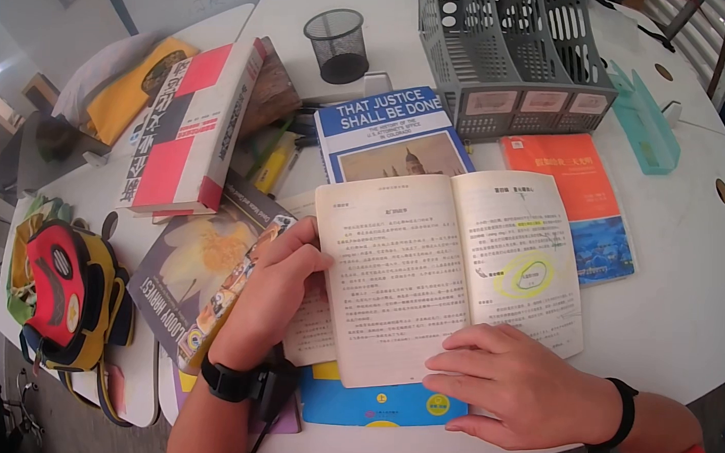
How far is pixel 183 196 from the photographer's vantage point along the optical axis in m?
0.309

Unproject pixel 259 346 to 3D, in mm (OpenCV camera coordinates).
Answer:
(-94, 107, 259)

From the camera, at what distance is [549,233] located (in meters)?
0.293

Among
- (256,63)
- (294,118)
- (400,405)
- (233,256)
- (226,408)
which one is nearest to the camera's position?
(226,408)

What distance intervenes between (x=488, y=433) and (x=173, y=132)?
0.497m

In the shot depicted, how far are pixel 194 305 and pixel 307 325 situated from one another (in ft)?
0.420

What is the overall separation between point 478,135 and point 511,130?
4.9cm

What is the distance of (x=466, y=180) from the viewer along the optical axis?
0.306 m

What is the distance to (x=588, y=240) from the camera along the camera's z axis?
0.312m

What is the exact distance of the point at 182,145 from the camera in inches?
13.36

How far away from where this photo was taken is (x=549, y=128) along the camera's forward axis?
368 mm

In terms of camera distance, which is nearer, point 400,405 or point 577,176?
point 400,405

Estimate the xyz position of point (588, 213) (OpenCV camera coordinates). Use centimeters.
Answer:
(28.4, -2.0, 32.1)

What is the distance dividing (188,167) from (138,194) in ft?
0.301

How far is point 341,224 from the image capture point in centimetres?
29.6

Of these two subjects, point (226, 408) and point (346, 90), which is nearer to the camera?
point (226, 408)

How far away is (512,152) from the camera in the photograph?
37.1 centimetres

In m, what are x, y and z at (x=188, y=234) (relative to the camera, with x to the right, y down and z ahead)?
(-0.211, 0.008, 0.338)

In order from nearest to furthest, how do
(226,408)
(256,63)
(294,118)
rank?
(226,408)
(256,63)
(294,118)

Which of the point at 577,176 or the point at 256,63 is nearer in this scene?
the point at 577,176

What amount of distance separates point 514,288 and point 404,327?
0.114 m

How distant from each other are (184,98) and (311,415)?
448mm

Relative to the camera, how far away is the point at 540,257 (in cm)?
28.4
